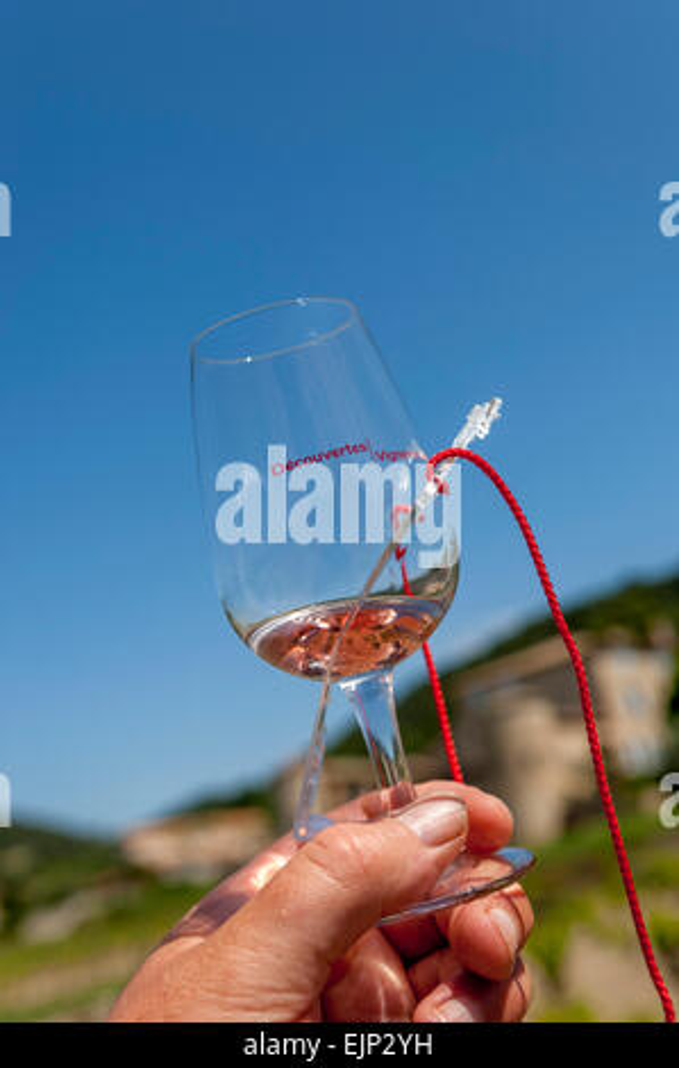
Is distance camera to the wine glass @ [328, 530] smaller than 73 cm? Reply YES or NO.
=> YES
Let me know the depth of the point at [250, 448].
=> 35.1 cm
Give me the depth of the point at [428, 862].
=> 33.8 cm
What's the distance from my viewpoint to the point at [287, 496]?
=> 34.7 cm
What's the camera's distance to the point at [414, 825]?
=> 34.1 cm
